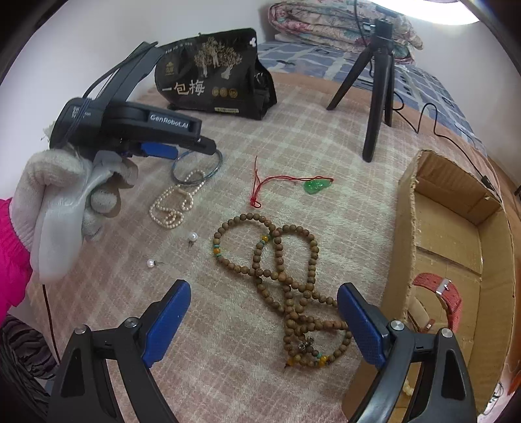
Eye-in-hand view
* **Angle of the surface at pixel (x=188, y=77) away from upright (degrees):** 10
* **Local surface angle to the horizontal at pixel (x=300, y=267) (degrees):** 0
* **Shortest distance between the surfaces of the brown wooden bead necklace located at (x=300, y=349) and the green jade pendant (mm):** 45
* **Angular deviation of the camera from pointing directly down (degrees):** 32
